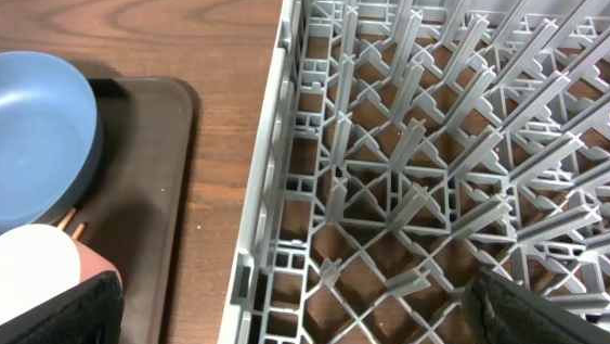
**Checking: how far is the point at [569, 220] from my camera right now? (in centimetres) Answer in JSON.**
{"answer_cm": 24.1}

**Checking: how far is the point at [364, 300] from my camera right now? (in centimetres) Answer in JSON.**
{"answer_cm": 29.2}

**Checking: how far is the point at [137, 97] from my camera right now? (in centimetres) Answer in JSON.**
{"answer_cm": 36.9}

